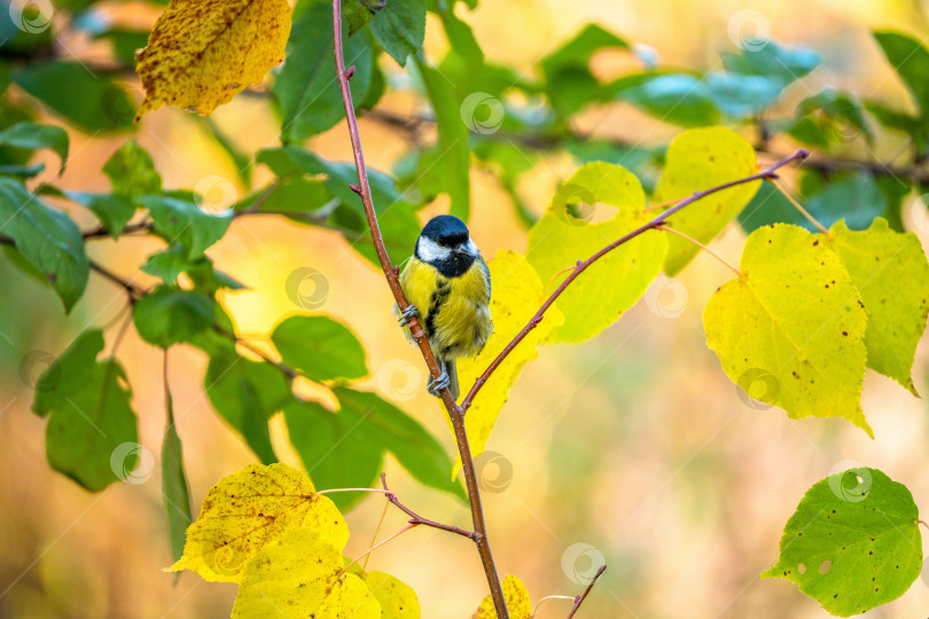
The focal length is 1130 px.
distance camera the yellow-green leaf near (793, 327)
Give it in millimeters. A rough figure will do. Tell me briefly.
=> Maybe 521 mm.
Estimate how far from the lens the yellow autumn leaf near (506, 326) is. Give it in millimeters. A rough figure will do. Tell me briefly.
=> That's 555 mm.
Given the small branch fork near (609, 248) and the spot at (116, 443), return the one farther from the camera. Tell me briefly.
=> That's the spot at (116, 443).
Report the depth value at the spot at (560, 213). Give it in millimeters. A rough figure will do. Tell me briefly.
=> About 571 mm from the camera.
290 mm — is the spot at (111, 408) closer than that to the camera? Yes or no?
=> No
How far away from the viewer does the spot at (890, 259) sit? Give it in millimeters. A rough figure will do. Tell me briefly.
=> Looks like 543 mm.
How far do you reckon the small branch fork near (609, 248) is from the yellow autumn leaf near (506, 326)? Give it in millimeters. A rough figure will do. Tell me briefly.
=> Approximately 89 mm.
